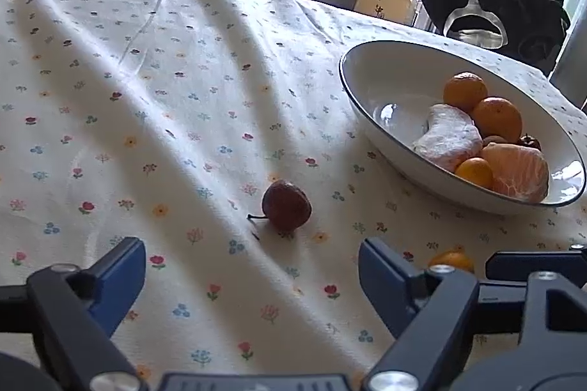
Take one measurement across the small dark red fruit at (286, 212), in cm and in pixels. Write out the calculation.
Actual size ~ 2.5 cm
Edge pixels: (263, 196), (304, 224)
Apparent size = sqrt((304 - 263)**2 + (224 - 196)**2) = 50 px
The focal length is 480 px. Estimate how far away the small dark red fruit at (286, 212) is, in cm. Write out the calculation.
Depth = focal length * actual size / apparent size = 480 * 2.5 / 50 = 24.0 cm
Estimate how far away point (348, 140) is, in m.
0.33
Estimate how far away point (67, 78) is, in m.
0.30
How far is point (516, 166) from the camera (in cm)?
26.2
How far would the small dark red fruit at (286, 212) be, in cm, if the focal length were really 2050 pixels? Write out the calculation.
Depth = focal length * actual size / apparent size = 2050 * 2.5 / 50 = 102.5 cm
